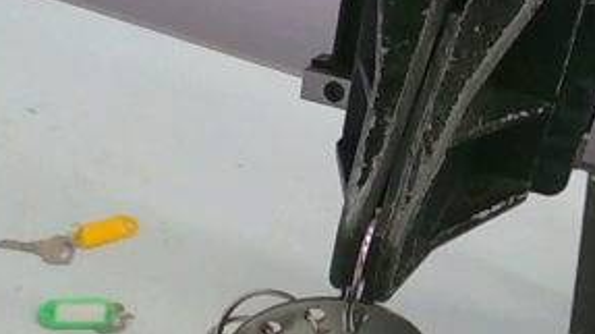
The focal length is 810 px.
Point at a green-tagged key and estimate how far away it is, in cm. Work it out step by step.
Location: (100, 316)
Endpoints: (40, 310), (129, 318)
Size in the image = √((129 − 40)² + (318 − 310)²) = 89 px
Physical size ≈ 5.7 cm
Distance = focal length × physical size / size in the image = 810 × 5.7 / 89 = 51.9 cm
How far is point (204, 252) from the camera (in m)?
0.586
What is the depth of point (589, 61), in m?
0.200
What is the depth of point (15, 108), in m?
0.665
